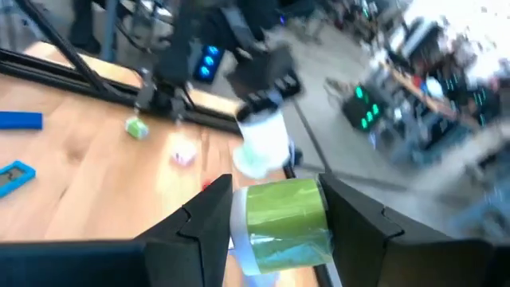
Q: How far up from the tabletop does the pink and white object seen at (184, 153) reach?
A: 2.1 centimeters.
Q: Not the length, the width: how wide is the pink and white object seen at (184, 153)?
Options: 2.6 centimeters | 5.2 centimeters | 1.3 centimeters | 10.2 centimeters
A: 5.2 centimeters
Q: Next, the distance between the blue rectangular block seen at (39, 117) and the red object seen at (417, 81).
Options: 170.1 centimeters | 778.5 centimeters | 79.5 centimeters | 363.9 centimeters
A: 363.9 centimeters
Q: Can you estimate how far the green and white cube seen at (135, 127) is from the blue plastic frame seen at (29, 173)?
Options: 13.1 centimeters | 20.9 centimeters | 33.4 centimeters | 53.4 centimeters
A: 20.9 centimeters
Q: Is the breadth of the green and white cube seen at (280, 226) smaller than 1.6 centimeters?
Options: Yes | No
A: No
